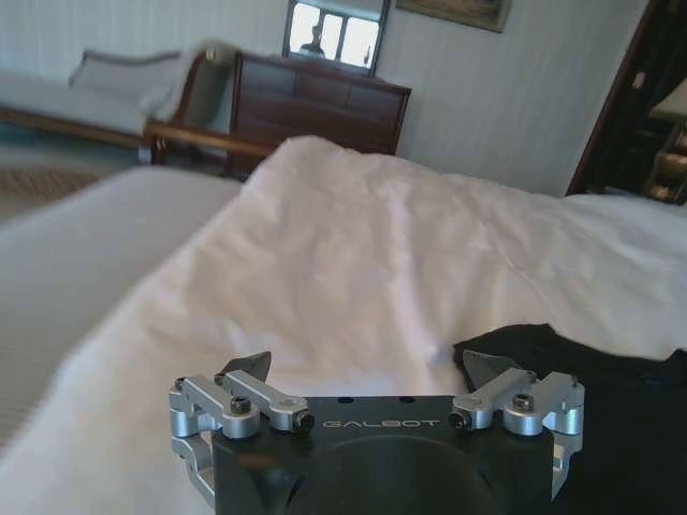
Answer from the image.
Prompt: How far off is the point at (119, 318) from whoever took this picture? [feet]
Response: About 1.1 feet

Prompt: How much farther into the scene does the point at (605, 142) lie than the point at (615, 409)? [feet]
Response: About 9.5 feet

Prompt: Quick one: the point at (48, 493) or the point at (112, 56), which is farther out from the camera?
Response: The point at (112, 56)

